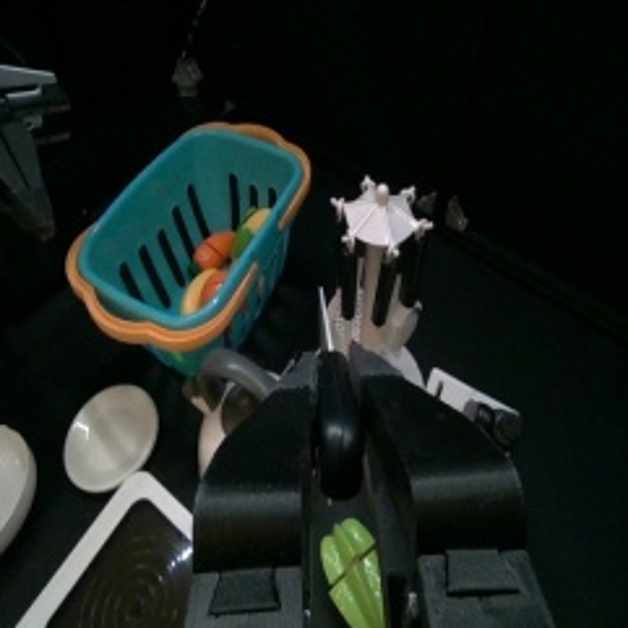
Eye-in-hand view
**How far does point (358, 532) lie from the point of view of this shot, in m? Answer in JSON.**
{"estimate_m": 0.354}

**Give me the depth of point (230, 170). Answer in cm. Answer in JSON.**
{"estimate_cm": 53.6}

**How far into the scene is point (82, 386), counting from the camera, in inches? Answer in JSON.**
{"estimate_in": 19.4}

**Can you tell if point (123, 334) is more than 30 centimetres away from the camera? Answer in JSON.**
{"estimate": true}

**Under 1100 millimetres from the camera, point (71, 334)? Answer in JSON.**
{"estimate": true}

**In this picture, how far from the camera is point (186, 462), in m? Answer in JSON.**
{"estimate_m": 0.434}

